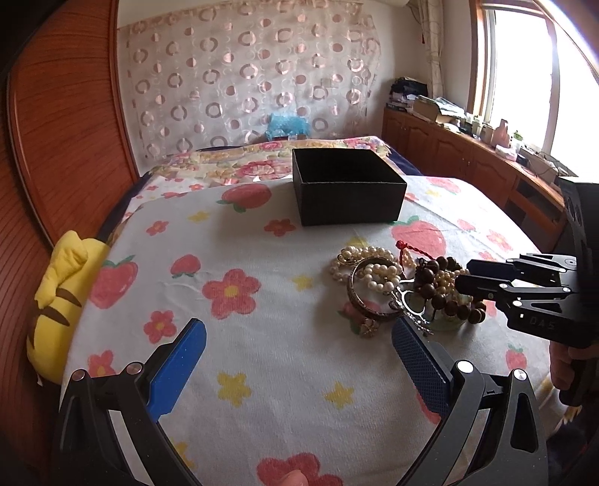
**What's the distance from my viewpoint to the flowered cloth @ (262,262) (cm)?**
22.5

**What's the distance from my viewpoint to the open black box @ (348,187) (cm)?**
23.5

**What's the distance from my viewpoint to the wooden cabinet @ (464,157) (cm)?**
111.4

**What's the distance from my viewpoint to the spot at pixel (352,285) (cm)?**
18.5

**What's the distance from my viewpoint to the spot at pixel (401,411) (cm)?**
11.9

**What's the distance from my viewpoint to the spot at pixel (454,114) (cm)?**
118.7

